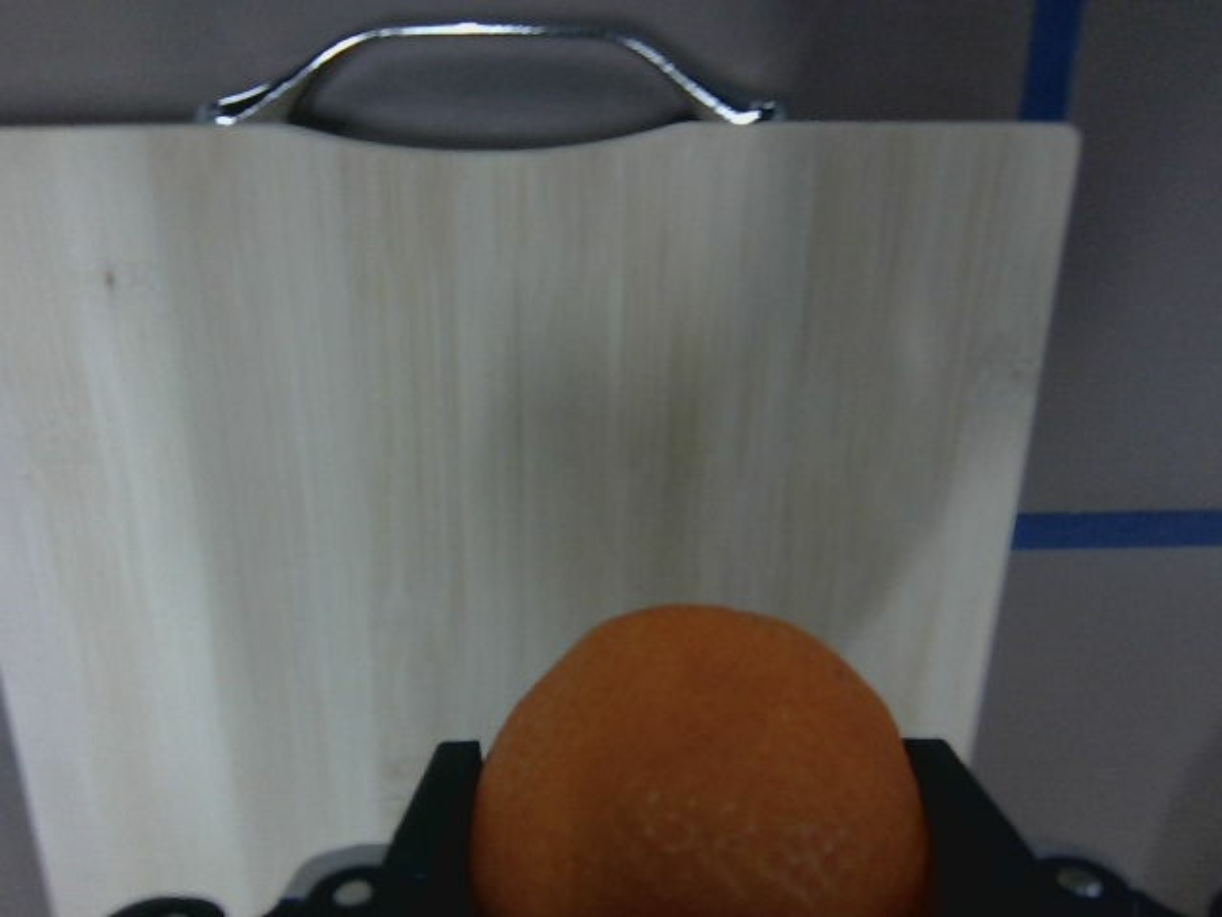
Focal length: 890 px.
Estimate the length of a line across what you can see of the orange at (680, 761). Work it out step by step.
True size: about 6.3 cm
Edge pixels: (487, 761), (905, 761)
Apparent size = 905 - 487 = 418 px
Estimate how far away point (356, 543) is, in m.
0.204
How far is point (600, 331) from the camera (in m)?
0.189
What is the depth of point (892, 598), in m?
0.211
